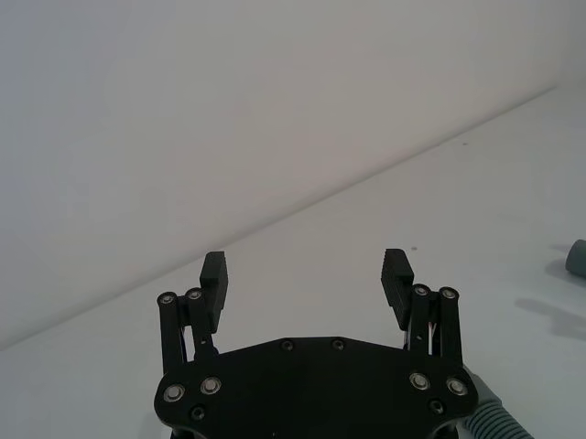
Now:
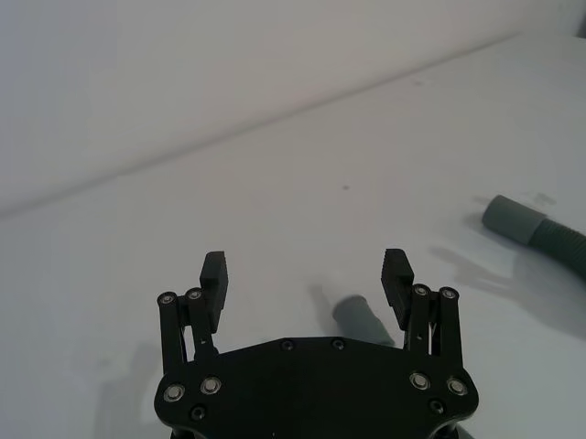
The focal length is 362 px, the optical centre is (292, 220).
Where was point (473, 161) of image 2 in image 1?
[543, 209]
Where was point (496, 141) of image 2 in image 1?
[564, 188]
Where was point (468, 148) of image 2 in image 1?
[534, 197]
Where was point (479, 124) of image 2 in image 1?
[541, 173]
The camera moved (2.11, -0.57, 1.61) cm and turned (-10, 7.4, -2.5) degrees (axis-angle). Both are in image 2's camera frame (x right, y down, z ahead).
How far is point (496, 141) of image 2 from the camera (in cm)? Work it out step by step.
Match in image 1: (564, 188)
Lens distortion: small
With the camera's turn undone = (564, 188) rotated by (10, -7.4, 2.5) degrees = (505, 138)
Shift in x = 505 - 496 = 9 px, too small to triangulate
Estimated depth ~ 41.3 cm
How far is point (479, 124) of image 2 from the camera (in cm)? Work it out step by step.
Match in image 1: (541, 173)
Lens distortion: small
With the camera's turn undone = (541, 173) rotated by (10, -7.4, 2.5) degrees = (487, 122)
Shift in x = 487 - 479 = 8 px, too small to triangulate
Estimated depth ~ 44.5 cm
